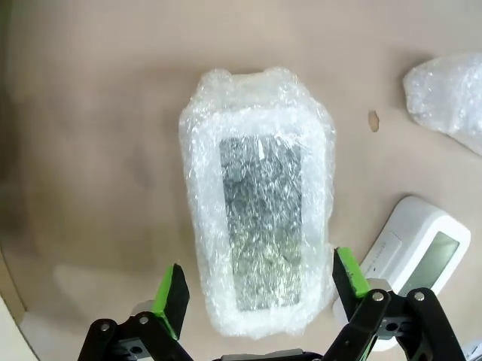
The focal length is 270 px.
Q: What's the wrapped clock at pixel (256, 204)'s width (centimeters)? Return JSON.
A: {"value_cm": 8.3}
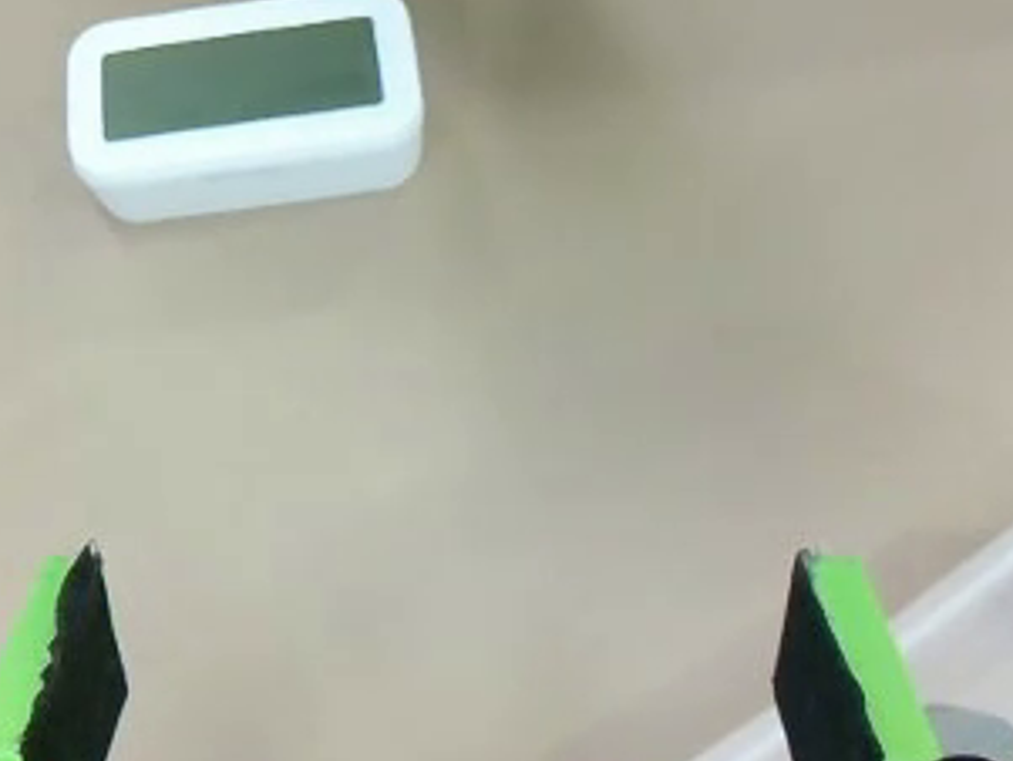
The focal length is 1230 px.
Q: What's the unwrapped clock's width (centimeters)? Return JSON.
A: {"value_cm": 7.3}
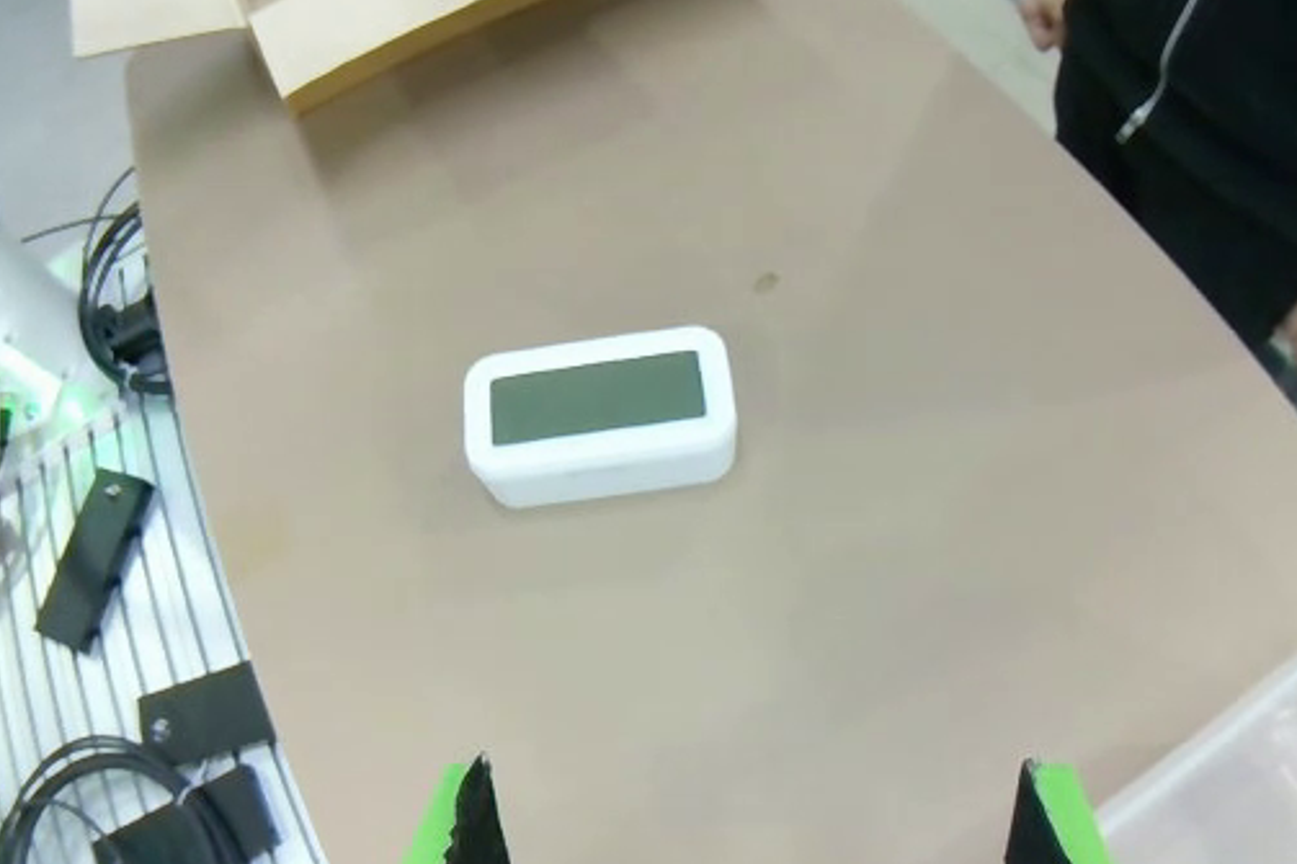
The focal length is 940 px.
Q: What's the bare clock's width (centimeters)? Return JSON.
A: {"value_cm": 7.1}
